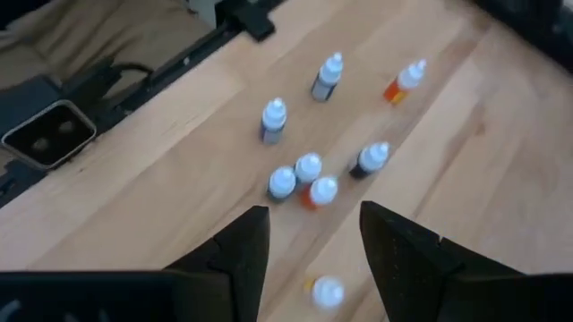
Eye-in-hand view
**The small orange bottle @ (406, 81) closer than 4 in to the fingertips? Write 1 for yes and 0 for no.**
0

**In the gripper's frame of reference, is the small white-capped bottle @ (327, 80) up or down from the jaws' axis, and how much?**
up by 0.035 m

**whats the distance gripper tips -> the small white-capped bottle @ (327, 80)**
0.159 m

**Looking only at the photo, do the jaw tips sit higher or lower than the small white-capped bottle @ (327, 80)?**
lower

